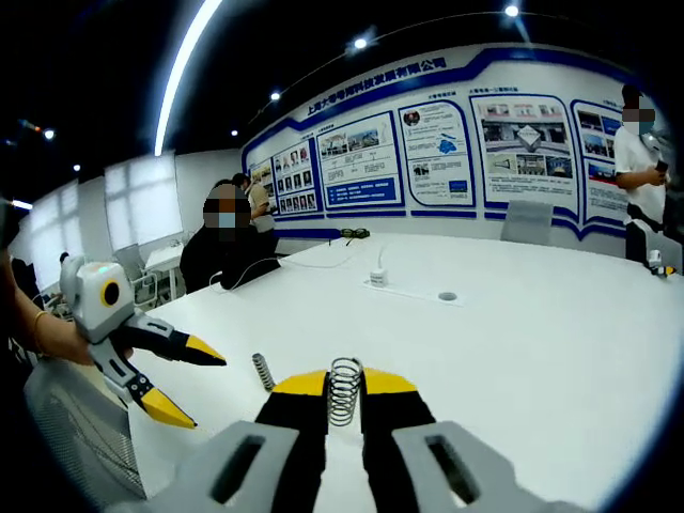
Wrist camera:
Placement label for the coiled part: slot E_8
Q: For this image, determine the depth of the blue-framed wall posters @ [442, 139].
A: About 68.6 inches.
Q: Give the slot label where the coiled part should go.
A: E_8
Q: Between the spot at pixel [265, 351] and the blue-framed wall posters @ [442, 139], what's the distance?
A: About 86.5 inches.
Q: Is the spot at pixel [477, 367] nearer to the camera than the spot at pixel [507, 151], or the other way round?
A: The spot at pixel [477, 367].
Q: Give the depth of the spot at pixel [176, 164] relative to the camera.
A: About 127.9 inches.
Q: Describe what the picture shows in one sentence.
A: A gripper holds a coiled item over a table in a room with display panels on the wall, while another handheld gripper is on the left and several people are in the background.
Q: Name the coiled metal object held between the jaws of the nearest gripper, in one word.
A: Spring
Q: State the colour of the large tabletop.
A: White
